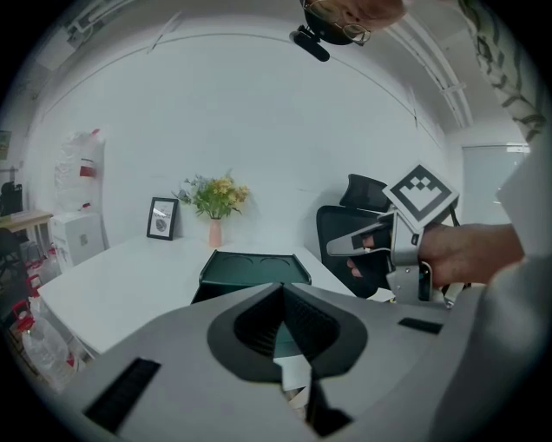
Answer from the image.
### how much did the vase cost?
can't tell from a photo

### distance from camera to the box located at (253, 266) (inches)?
12.6

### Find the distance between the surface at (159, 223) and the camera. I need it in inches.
20.5

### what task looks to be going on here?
handling something at a table with hand-held grippers

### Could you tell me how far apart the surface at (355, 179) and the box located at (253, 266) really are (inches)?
23.9

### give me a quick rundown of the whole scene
Fisheye view over a white table against a plain white wall, with a flower vase, a framed picture and a dark green open container on it. A person on the right is holding a gripper with a square black-and-white marker, and there's a black office chair behind it. Plastic bags and a white box are off to the left.

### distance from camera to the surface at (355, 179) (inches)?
22.4

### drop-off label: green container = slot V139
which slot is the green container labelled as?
V139

